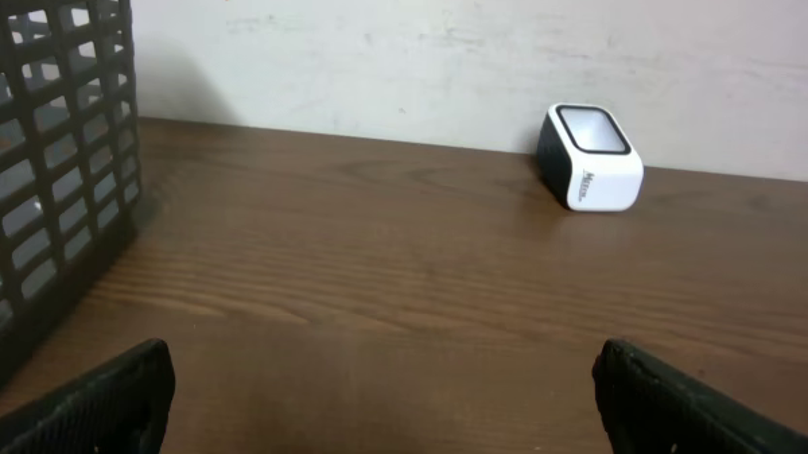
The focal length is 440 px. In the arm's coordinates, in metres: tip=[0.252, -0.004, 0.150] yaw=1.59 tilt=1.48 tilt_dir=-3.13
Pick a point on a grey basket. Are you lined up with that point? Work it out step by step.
Grey basket: at (43, 165)
Going straight down, the gripper lands: below the picture
Gap right in the picture ~ -0.183 m
Gap up in the picture ~ 0.156 m
Picture right, in the arm's axes = (cos(yaw), sin(yaw)) = (cos(1.59), sin(1.59)) = (-0.019, 1.000)
Picture up, in the arm's axes = (-sin(yaw), cos(yaw)) = (-1.000, -0.019)
Move = gap right * picture right + gap up * picture up = -0.183 * (-0.019, 1.000) + 0.156 * (-1.000, -0.019) = (-0.153, -0.186) m
Goal = tip + move = (0.252, -0.004) + (-0.153, -0.186) = (0.099, -0.190) m
Distance to move = sqrt((-0.153)**2 + (-0.186)**2) = 0.241 m
Lined up (within 0.02 m)? 0.241 >= 0.02, so no
